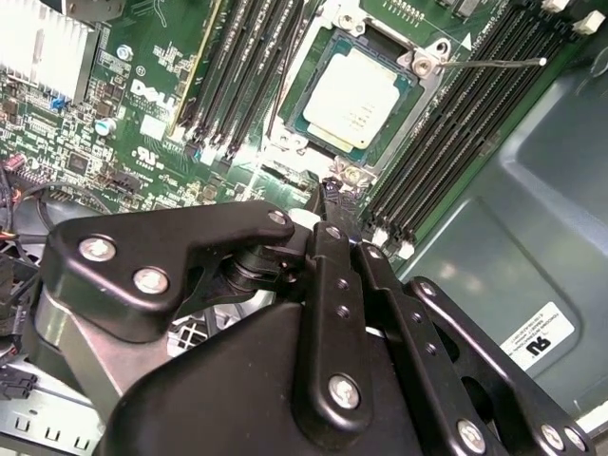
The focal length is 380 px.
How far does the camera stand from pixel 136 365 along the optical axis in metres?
0.065

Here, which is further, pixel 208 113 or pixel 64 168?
pixel 64 168

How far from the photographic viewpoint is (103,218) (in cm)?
7.9

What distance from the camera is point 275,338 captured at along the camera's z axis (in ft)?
0.252

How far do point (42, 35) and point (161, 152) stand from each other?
8.1 cm

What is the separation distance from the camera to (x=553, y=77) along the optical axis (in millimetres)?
201

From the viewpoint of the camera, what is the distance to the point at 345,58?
0.194 m

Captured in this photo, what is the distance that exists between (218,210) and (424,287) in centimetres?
7.1

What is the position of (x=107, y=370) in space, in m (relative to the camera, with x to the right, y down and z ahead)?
(-0.033, 0.024, 0.062)

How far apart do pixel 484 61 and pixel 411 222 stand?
0.100 m

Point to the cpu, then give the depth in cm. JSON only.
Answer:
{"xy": [351, 98], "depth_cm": 20.3}

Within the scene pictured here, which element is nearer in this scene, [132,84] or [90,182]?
[132,84]

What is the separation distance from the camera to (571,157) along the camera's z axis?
177 mm

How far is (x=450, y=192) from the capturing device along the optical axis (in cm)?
23.5

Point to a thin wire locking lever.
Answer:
(494, 64)

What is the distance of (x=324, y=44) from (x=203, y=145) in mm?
85

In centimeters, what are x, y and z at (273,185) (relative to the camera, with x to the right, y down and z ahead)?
(-1.9, -2.5, 23.9)

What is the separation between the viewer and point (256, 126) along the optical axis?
0.720ft

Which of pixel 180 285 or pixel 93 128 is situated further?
pixel 93 128
